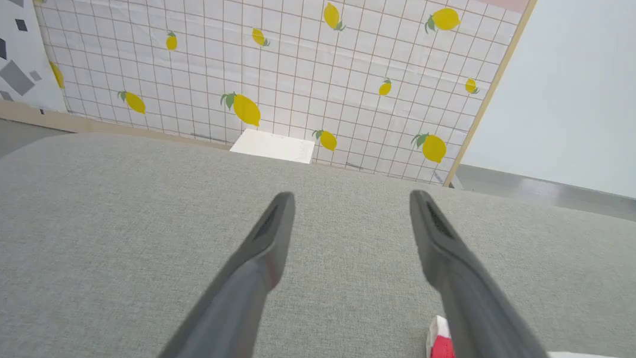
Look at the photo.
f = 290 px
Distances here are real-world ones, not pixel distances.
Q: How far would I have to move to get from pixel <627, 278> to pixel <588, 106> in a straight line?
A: Looks like 859 mm.
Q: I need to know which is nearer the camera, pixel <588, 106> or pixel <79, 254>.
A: The nearer one is pixel <79, 254>.
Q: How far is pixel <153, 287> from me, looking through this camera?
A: I'd estimate 231 mm.
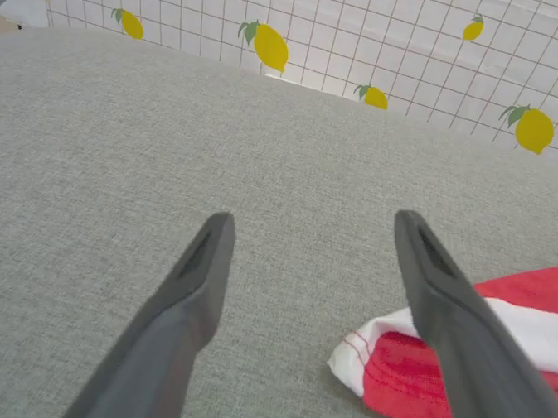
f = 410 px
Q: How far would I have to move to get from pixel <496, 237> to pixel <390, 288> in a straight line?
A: Looks like 96 mm.
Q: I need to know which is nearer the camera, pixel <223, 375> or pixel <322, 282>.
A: The nearer one is pixel <223, 375>.
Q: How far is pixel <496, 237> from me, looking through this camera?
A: I'd estimate 252 mm.
